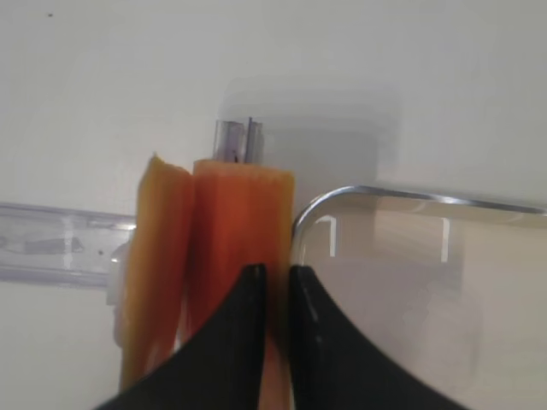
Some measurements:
Guess how far pixel (62, 248) is from the lens. Report lengths in inches. Just the number.

7.8

Who's closer to the camera, pixel (370, 370) or pixel (318, 147)?

pixel (370, 370)

Between pixel (53, 103) and pixel (318, 147), what's the distance? Report lengths in inches. Just the number.

5.0

I'm checking: pixel (464, 13) further than 10 in from the camera? Reply YES or NO.

NO

What's the distance to pixel (420, 70) from the camera position? Report lengths in inches. Just the number.

8.3

What's the camera's distance to pixel (53, 103)? Report lengths in inches. Just the number.

7.7

